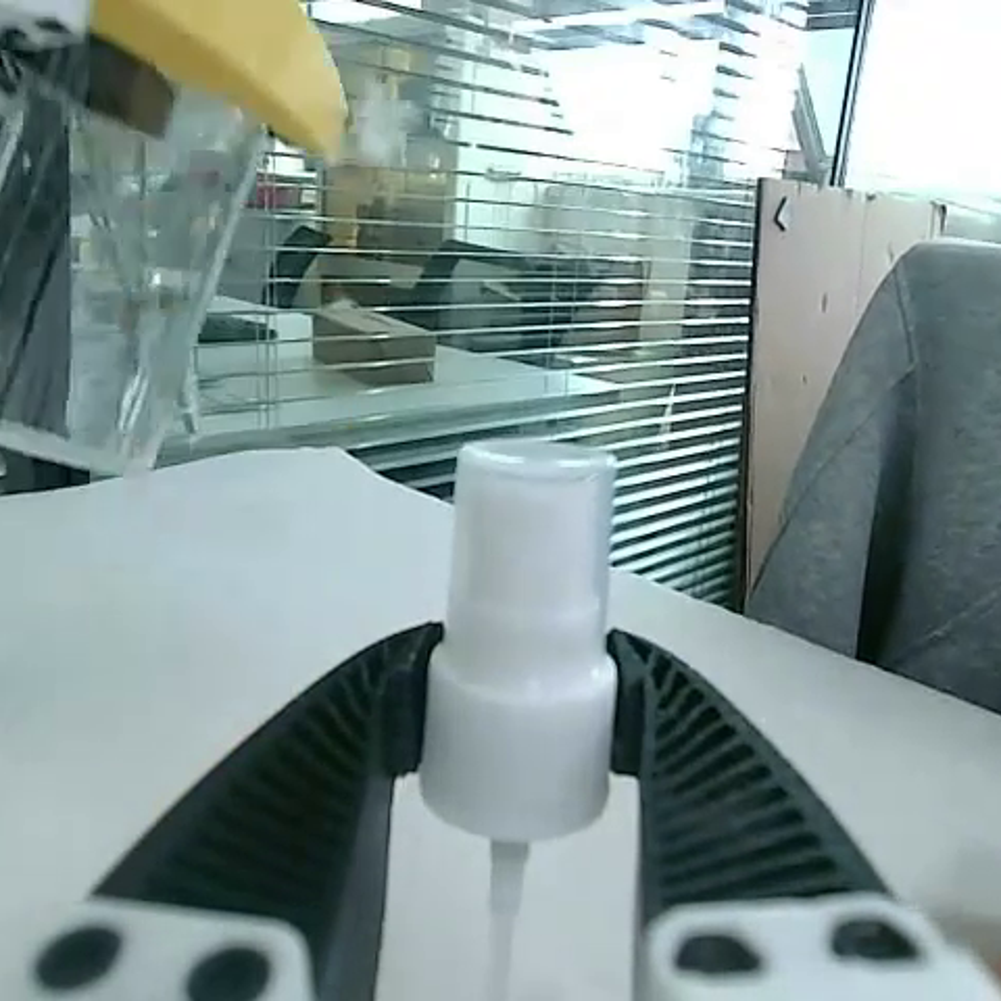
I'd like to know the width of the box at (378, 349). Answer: 5.9 cm
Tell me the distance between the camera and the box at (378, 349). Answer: 81.0 cm
